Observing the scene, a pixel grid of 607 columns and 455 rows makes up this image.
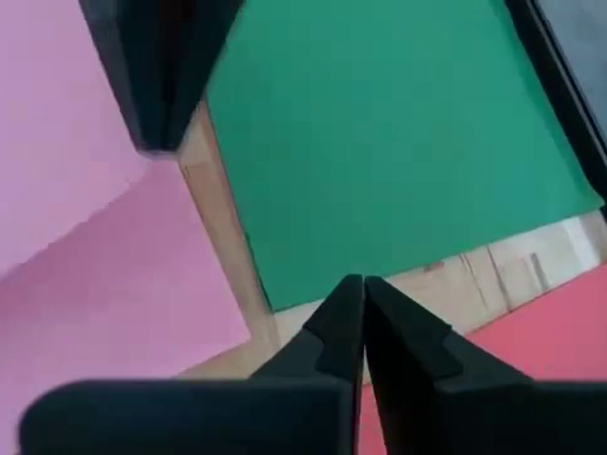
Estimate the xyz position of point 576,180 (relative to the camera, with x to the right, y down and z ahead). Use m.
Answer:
(0.241, -0.042, 0.348)

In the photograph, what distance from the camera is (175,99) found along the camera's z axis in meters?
0.117

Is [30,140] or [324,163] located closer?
[30,140]

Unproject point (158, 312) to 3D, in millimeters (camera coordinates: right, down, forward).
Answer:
(-75, 44, 219)

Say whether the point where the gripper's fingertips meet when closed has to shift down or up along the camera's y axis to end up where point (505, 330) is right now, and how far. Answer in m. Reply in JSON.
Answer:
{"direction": "down", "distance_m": 0.054}

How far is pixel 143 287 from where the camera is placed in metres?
0.220

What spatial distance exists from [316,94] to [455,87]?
0.127 meters

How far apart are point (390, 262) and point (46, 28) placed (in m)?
0.245

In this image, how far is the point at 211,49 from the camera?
0.118 metres

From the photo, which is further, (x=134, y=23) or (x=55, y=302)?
(x=55, y=302)

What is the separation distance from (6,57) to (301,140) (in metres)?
0.167

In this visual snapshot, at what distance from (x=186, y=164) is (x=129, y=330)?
0.096 meters

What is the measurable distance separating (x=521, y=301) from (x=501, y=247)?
0.042 m

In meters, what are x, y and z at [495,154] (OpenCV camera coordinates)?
(0.156, -0.059, 0.326)

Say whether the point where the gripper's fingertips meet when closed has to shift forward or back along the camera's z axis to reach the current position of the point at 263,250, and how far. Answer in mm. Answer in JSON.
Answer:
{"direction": "forward", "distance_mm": 137}

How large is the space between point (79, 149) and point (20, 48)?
0.216 feet

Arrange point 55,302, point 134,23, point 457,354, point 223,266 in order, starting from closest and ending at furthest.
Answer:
point 457,354 < point 134,23 < point 55,302 < point 223,266

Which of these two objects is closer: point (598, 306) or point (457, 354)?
point (457, 354)

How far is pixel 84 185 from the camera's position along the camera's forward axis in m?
0.225

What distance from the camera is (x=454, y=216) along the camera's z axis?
296 mm

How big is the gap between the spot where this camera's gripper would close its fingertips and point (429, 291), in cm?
17.9

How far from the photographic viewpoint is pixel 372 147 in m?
0.290

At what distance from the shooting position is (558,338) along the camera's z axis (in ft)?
0.966

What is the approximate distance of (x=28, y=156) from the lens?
0.221m

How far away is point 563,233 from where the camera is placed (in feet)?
1.072

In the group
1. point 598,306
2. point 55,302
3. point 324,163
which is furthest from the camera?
point 598,306

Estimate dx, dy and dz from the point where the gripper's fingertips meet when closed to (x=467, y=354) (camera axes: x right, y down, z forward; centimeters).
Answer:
(0.8, 0.1, -4.5)
